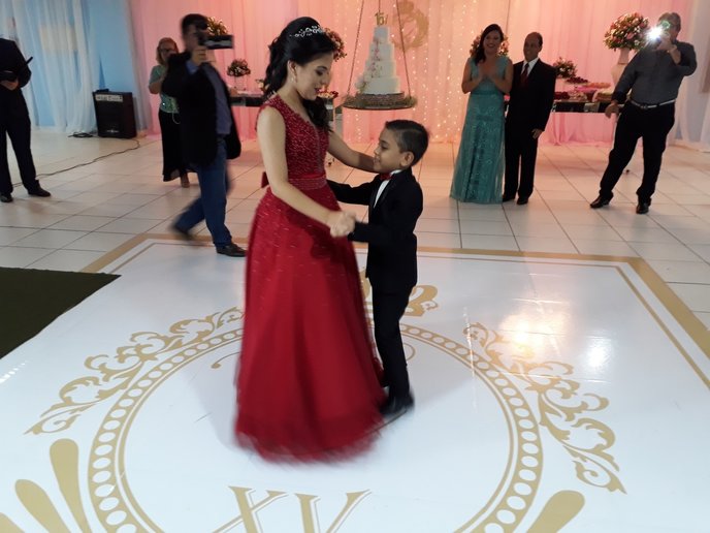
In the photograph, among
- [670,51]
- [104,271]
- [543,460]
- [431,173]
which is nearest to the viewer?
[543,460]

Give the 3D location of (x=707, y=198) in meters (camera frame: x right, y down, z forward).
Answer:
(3.27, -0.63, 5.25)

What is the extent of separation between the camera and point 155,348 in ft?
8.72

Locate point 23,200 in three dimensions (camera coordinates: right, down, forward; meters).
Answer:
(-2.95, -0.58, 5.04)

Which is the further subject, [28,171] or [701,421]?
[28,171]

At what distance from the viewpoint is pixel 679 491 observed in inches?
73.4

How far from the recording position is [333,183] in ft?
6.55

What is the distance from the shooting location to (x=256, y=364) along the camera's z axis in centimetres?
190

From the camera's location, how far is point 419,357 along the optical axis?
2605 mm

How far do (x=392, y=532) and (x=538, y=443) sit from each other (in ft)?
2.23

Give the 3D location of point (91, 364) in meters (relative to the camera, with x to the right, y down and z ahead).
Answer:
(-1.18, 0.44, 2.54)

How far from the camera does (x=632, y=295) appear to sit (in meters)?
3.26

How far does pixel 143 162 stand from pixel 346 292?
5.54 meters

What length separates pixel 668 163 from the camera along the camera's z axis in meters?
6.68

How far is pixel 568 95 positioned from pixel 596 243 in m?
3.04

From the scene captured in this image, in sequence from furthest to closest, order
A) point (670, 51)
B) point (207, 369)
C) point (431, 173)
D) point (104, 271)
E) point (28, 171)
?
point (431, 173), point (28, 171), point (670, 51), point (104, 271), point (207, 369)

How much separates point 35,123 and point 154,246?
21.9 ft

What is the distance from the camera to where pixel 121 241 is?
13.4 feet

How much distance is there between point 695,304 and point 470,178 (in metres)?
2.40

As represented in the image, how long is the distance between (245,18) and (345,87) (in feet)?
5.60

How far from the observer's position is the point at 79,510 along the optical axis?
1.76 metres

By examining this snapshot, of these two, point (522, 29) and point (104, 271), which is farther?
point (522, 29)

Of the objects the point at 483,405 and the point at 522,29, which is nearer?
the point at 483,405
